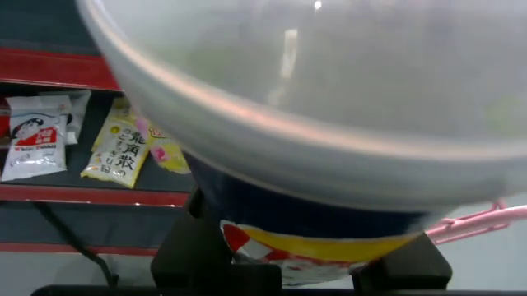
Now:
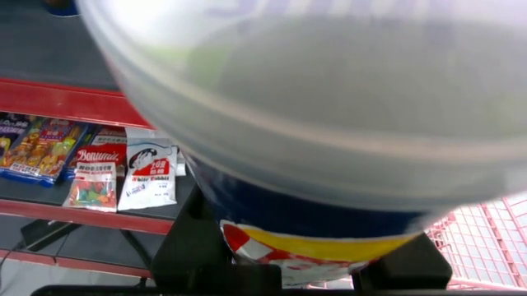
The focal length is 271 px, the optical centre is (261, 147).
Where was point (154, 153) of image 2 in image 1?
[40, 122]
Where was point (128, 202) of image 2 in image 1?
[13, 172]
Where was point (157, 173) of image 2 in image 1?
[43, 141]
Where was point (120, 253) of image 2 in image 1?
[37, 231]
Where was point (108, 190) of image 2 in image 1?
out of view
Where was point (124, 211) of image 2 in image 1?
[10, 182]
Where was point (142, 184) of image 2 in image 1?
[27, 153]
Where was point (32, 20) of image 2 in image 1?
out of view
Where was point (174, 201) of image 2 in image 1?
[64, 169]
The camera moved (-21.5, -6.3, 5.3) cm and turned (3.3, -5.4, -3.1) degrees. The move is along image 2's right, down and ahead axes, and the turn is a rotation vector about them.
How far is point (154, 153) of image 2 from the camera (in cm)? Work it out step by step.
In image 1: (40, 122)
Lens distortion: small
Without the rotation = (40, 122) rotated by (-3.3, 5.4, 3.1) degrees = (82, 128)
Disparity in x = 82 − 154 = -72 px
Pixels from centre = 82 − 261 = -179 px
Depth = (focal length × move right − pixels from centre × move ahead) ÷ disparity = (271 × (-21.5) − (-179) × 5.3) ÷ (-72) = (-5826.5 − (-948.7)) ÷ (-72) = -4877.8 ÷ (-72) = 67.7 cm
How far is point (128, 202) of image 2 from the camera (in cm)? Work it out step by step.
In image 1: (13, 172)
Lens distortion: small
Without the rotation = (13, 172) rotated by (-3.3, 5.4, 3.1) degrees = (54, 173)
Disparity in x = 54 − 128 = -74 px
Pixels from centre = 54 − 261 = -207 px
Depth = (focal length × move right − pixels from centre × move ahead) ÷ disparity = (271 × (-21.5) − (-207) × 5.3) ÷ (-74) = (-5826.5 − (-1097.1)) ÷ (-74) = -4729.4 ÷ (-74) = 63.9 cm
